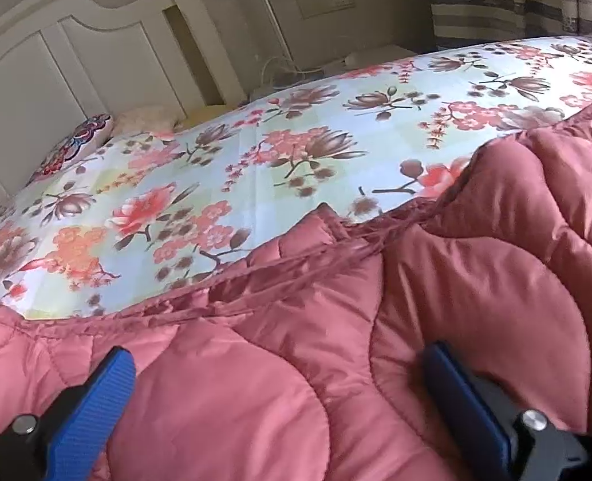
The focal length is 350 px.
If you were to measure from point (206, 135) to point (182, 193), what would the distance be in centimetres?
12.6

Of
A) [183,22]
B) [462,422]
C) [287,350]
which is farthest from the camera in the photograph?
[183,22]

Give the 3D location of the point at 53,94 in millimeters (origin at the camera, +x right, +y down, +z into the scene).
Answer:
(-808, -502, 913)

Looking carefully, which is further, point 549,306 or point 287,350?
point 287,350

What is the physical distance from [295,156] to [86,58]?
3.324ft

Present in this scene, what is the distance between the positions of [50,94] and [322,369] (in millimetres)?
1274

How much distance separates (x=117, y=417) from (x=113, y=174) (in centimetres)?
37.1

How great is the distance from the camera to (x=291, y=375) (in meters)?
0.11

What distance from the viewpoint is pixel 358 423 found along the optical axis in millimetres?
91

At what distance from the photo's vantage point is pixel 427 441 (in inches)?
3.31

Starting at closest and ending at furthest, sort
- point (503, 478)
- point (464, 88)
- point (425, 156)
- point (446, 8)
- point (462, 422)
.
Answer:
point (503, 478) < point (462, 422) < point (425, 156) < point (464, 88) < point (446, 8)

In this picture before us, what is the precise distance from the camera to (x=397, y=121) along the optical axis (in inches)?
11.86

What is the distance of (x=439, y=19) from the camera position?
2.449 ft

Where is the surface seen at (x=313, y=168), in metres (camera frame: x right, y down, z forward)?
(0.014, -0.058, 0.281)

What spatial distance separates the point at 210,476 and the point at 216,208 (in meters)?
0.23

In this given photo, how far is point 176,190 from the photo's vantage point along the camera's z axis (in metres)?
0.33

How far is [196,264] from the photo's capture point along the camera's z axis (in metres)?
0.24

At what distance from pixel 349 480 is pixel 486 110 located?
0.31 m

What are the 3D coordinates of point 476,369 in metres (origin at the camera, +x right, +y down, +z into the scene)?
(0.053, 0.037, 0.089)

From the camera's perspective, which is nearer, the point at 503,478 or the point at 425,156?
the point at 503,478

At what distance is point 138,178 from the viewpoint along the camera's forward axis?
38.5cm

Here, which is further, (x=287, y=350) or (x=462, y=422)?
(x=287, y=350)

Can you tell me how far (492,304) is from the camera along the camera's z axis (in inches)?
3.87
